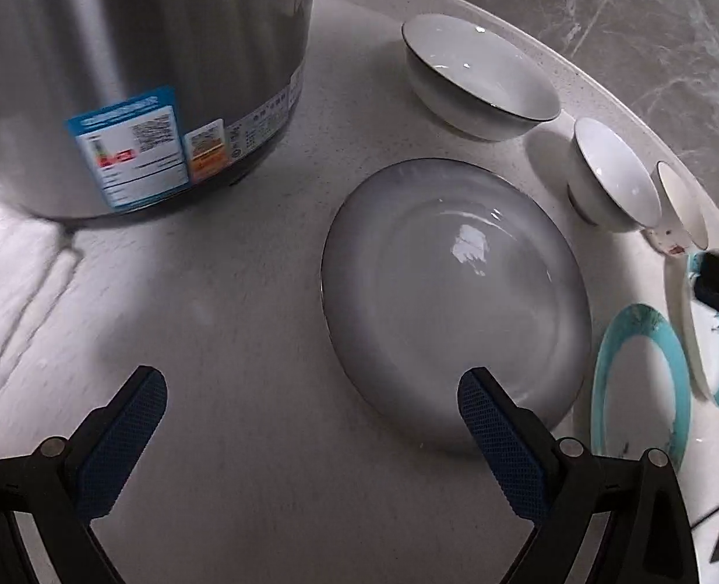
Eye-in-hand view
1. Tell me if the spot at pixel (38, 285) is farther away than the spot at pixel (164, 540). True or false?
true
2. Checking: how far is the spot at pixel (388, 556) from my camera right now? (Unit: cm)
It's about 17.2 centimeters away.
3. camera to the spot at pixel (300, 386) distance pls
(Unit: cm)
Estimated at 20.2 centimeters.
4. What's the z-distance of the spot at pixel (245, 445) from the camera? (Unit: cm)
18.0 centimeters, roughly.
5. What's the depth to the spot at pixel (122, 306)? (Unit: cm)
Maybe 19.0 centimeters.
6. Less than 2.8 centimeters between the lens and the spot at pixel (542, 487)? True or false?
false
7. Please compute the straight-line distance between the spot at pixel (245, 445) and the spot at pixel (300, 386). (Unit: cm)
Straight line: 4.7 centimeters.
